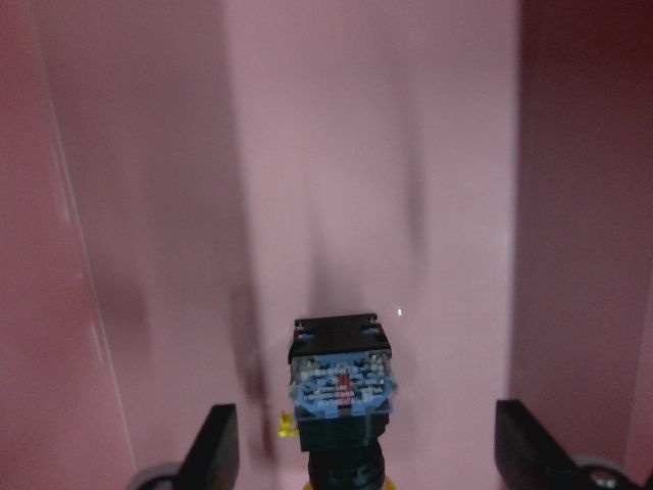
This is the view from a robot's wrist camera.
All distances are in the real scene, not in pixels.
1. Point (161, 104) and point (118, 193): distance?
The distance is about 1.3in.
2. What's the range from the camera to point (143, 105)?
About 6.1in from the camera.
3. Next: point (29, 404) or point (447, 179), which is closer to the camera?
Looks like point (29, 404).
4. How far off is point (118, 193) from whoever took this picture?
About 6.4in.
5. How far does point (470, 47) lie from the point of view of this shot?
Roughly 6.2in from the viewpoint.
6. Can you estimate how far point (143, 105) is from point (397, 239)?
Around 3.9in, point to point.
7. camera to point (161, 104) distance pls
Approximately 6.1in.
8. What is the distance between point (470, 47) and point (447, 179), measured point to point?
About 1.7in, straight-line.
